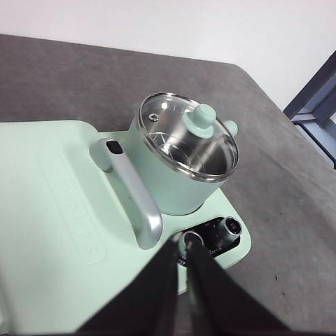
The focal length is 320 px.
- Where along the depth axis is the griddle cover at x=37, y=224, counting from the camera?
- Somewhere near 31.5 centimetres.
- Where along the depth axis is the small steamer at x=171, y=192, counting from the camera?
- Somewhere near 40.8 centimetres.
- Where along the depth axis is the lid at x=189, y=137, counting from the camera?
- Somewhere near 43.2 centimetres.
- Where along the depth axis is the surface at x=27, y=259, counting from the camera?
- Somewhere near 29.0 centimetres.
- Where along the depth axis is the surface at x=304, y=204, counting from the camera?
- Somewhere near 72.9 centimetres.
